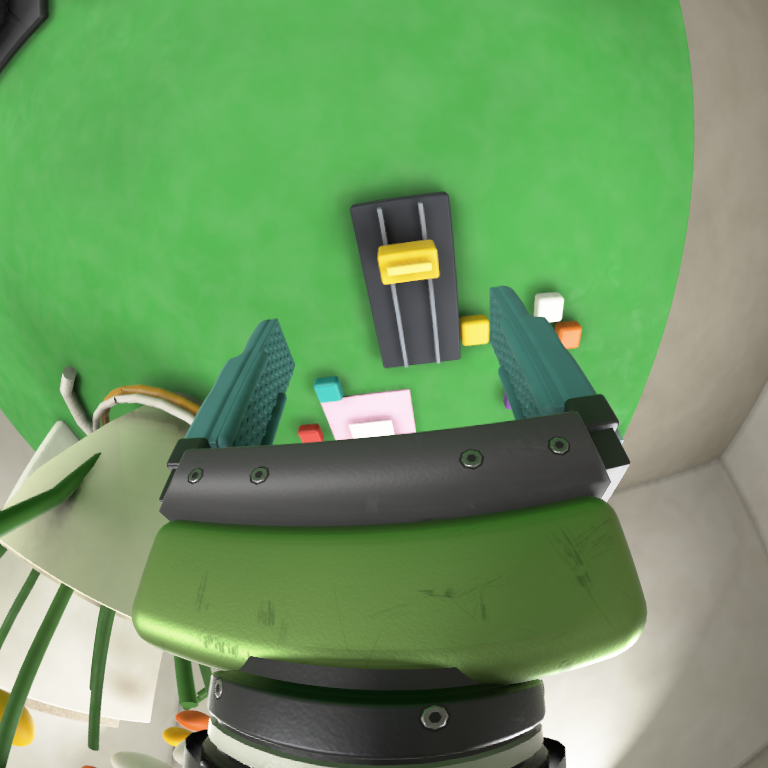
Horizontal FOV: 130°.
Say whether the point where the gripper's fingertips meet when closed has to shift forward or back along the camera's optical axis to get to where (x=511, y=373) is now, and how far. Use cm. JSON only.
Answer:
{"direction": "back", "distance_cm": 3.3}

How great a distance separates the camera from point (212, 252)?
313 millimetres

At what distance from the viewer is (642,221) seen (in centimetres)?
26.9

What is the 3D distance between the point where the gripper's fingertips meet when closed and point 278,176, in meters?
0.227

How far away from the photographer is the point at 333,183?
27.3cm

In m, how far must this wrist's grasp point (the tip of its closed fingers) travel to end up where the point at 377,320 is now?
0.201

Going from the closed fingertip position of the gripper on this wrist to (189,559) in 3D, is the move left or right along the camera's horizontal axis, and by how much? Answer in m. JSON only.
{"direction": "left", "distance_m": 0.037}

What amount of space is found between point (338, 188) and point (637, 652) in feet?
8.161

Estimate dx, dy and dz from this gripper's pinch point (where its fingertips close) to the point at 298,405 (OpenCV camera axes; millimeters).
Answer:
(-118, 55, 304)

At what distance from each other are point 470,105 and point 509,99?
0.038m

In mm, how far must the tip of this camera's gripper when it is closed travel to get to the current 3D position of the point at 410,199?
181

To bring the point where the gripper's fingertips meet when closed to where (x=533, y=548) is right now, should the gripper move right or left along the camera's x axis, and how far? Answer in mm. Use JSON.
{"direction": "right", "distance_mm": 22}

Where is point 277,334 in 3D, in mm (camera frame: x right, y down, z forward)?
(-47, -22, 145)

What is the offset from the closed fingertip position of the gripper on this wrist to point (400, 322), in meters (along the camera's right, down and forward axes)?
(0.016, -0.037, 0.189)

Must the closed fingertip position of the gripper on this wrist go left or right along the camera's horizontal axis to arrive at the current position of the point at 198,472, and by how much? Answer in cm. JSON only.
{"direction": "left", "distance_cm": 4.4}

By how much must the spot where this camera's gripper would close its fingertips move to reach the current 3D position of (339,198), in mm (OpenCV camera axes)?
(-42, -148, 131)

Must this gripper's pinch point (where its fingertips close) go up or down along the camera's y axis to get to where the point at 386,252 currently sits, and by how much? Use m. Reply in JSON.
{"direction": "up", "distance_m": 0.084}

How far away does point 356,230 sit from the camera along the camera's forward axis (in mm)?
287

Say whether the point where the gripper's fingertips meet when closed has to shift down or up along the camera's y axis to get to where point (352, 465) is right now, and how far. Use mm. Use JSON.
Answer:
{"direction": "down", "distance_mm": 42}

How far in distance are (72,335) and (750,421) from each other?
3557 mm
